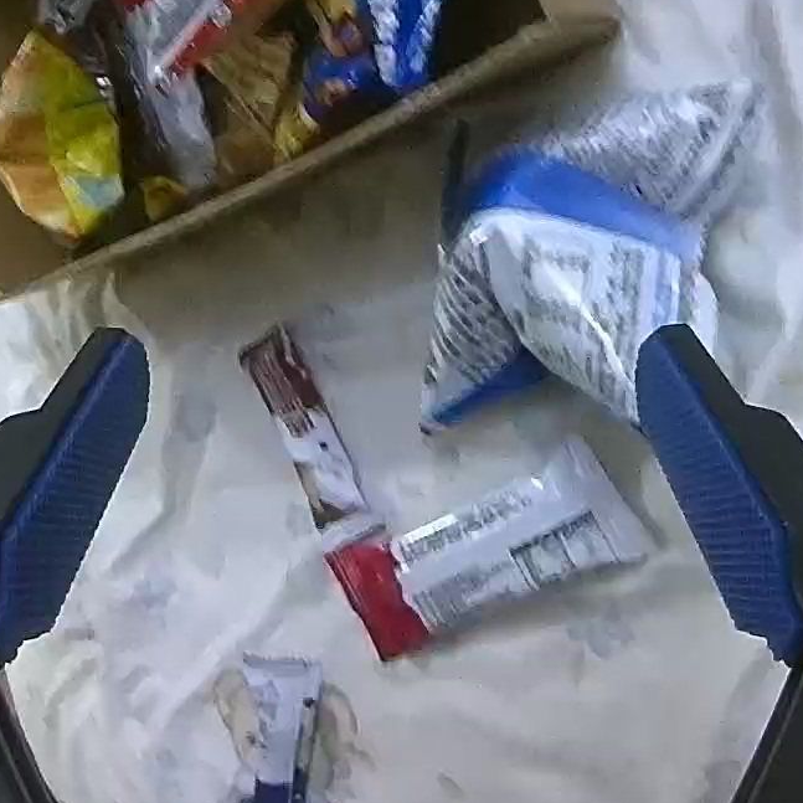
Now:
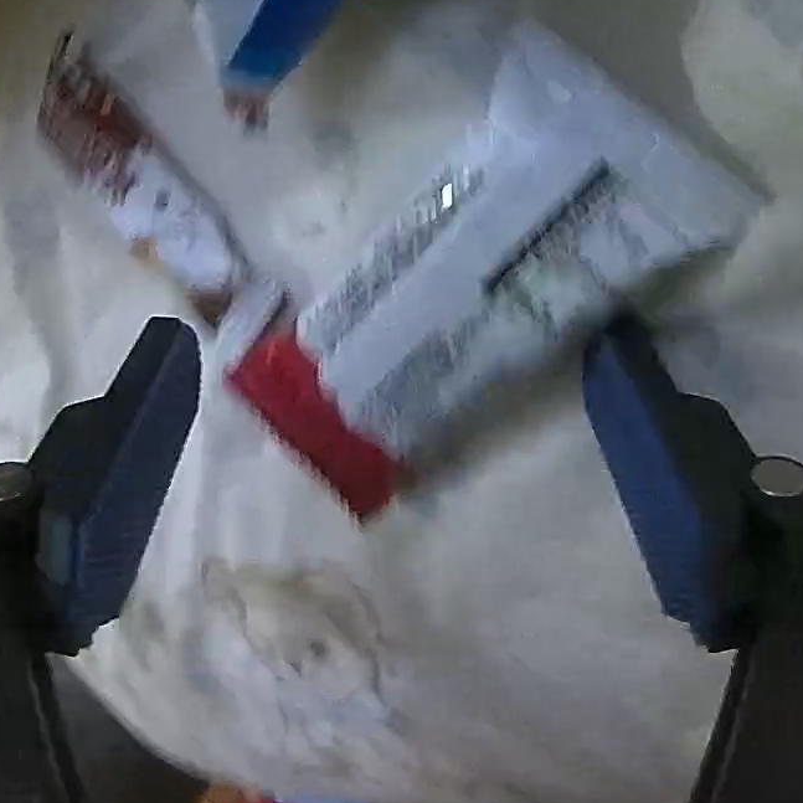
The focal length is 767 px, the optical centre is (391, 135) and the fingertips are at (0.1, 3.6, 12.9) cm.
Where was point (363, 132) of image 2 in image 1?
[466, 455]
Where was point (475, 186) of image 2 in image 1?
[524, 503]
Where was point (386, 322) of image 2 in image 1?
[449, 555]
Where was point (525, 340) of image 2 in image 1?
[522, 583]
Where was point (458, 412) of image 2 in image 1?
[472, 611]
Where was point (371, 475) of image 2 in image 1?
[399, 637]
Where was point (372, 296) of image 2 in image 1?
[445, 540]
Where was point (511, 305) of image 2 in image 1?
[521, 564]
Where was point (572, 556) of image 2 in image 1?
[509, 711]
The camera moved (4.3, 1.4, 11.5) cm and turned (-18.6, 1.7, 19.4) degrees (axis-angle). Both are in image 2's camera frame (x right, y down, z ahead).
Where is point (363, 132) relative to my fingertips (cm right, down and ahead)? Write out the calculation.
Same point in image 1: (466, 455)
Lens distortion: too large to triangulate
Estimated depth ≈ 14.0 cm
Right of the camera = (x − centre x) × depth ÷ focal length = (363 − 391) × 14.0 ÷ 767 = -0.5 cm
Down from the camera = (y − centre y) × depth ÷ focal length = (132 − 135) × 14.0 ÷ 767 = -0.1 cm
Offset = (right, down, depth) − fingertips = (-0.5, -0.1, 14.0) − (0.1, 3.6, 12.9) = (-0.6, -3.7, 1.1) cm
Between the fingers? no
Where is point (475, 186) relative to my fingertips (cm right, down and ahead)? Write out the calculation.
Same point in image 1: (524, 503)
Lens distortion: too large to triangulate
Estimated depth ≈ 11.6 cm
Right of the camera = (x − centre x) × depth ÷ focal length = (475 − 391) × 11.6 ÷ 767 = 1.3 cm
Down from the camera = (y − centre y) × depth ÷ focal length = (186 − 135) × 11.6 ÷ 767 = 0.8 cm
Offset = (right, down, depth) − fingertips = (1.3, 0.8, 11.6) − (0.1, 3.6, 12.9) = (1.2, -2.8, -1.3) cm
Between the fingers? no
